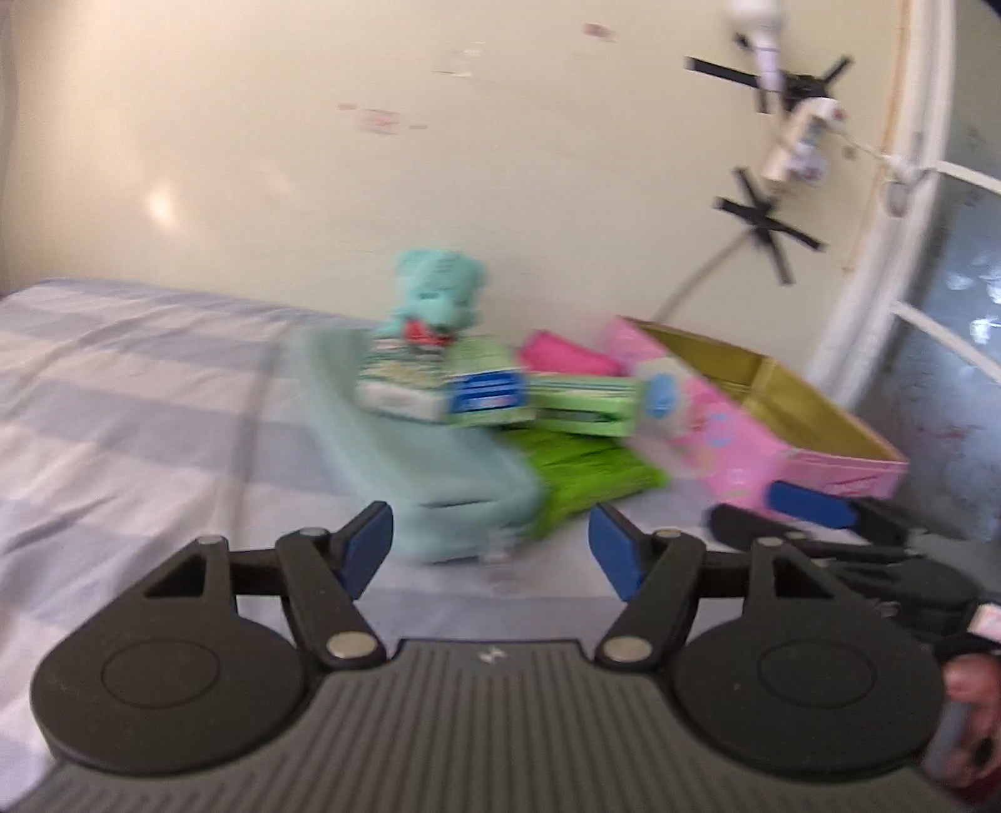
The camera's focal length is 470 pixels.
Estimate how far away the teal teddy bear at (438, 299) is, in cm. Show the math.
Physical span ≈ 7.1 cm
Edge pixels: (399, 289), (475, 309)
Span in pixels = √((475 - 399)² + (309 - 289)²) = 79 px
Distance = focal length × physical span / span in pixels = 470 × 7.1 / 79 = 42.2 cm
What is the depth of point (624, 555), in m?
0.107
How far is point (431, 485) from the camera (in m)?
0.214
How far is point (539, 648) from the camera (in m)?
0.062
